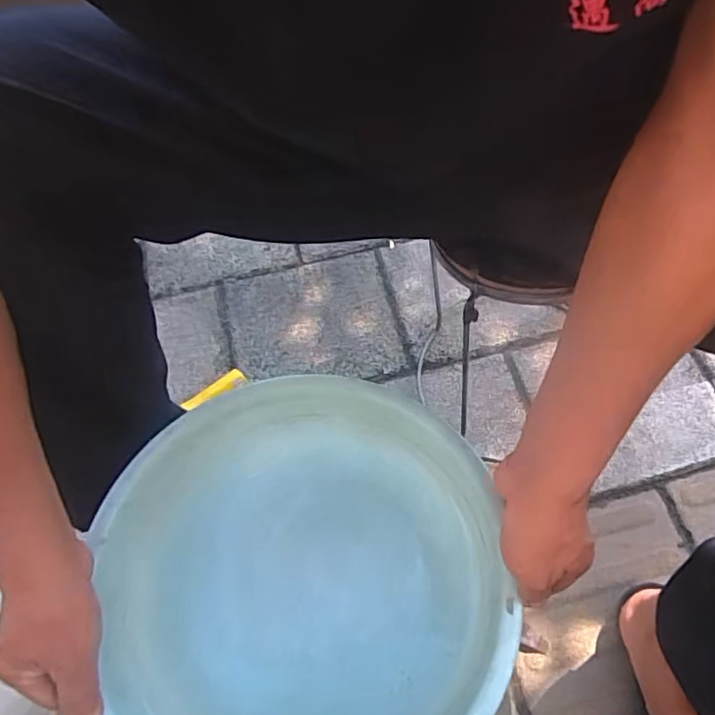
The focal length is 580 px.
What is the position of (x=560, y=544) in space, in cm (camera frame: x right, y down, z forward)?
(14.0, 12.9, 37.7)

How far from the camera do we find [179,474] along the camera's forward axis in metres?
0.577

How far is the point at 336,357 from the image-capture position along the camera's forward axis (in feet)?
2.792

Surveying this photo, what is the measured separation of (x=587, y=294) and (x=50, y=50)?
36.1 cm

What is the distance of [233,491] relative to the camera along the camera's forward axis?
598 millimetres

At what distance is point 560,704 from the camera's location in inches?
21.79

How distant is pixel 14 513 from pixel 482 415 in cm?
53.0

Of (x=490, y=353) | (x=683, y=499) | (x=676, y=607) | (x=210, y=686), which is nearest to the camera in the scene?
(x=676, y=607)

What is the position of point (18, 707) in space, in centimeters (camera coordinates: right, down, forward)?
(-32.7, 34.3, 57.8)

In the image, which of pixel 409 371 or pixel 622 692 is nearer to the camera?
pixel 622 692

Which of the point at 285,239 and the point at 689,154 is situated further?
the point at 285,239

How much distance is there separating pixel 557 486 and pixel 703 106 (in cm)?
22.6

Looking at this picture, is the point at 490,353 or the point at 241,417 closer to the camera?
the point at 241,417

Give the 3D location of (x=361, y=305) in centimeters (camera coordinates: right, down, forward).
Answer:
(1.1, -7.2, 90.1)

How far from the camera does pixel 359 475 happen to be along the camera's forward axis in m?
0.609

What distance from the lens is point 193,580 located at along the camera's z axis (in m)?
0.564

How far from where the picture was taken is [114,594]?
526 mm

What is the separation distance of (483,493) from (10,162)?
42.5cm

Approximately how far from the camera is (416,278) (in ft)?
3.011

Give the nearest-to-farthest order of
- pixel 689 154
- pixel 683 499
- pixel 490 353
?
pixel 689 154, pixel 683 499, pixel 490 353

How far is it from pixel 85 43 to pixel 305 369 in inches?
19.31

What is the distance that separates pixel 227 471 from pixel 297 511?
8.1cm

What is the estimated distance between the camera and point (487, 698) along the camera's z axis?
42.0 cm
